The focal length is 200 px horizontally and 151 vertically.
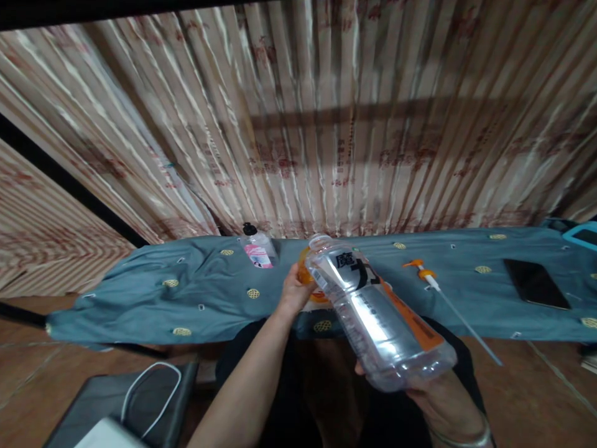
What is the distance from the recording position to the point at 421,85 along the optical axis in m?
0.658

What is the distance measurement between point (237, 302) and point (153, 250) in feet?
1.221

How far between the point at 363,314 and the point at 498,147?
115.9 cm

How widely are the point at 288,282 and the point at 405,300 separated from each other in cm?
28.5

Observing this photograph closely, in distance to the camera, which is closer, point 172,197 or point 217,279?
point 217,279

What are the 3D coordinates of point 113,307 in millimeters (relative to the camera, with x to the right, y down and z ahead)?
(-456, 273, 509)

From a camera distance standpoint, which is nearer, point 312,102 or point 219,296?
point 219,296

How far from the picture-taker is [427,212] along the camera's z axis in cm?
101.6

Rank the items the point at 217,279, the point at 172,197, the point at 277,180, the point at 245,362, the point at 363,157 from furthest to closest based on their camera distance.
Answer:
the point at 172,197, the point at 277,180, the point at 363,157, the point at 217,279, the point at 245,362

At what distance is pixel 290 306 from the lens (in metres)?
0.339

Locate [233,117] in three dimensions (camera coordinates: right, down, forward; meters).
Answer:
(-0.249, -0.544, 0.802)

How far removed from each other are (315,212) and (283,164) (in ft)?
1.179

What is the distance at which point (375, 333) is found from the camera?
176 millimetres

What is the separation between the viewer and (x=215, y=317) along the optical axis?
0.464 meters

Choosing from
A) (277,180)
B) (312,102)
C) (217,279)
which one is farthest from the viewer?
(277,180)

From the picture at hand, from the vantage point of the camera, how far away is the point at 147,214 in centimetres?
117.4

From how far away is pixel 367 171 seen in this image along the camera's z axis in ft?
2.945

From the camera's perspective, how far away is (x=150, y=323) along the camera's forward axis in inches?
18.44

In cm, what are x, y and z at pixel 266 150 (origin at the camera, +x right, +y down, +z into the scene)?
(-13.1, -40.5, 85.0)

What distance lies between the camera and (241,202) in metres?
1.108

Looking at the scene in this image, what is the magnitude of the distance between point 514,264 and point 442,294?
0.740 m

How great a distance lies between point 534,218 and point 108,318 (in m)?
1.805

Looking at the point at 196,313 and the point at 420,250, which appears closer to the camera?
the point at 196,313
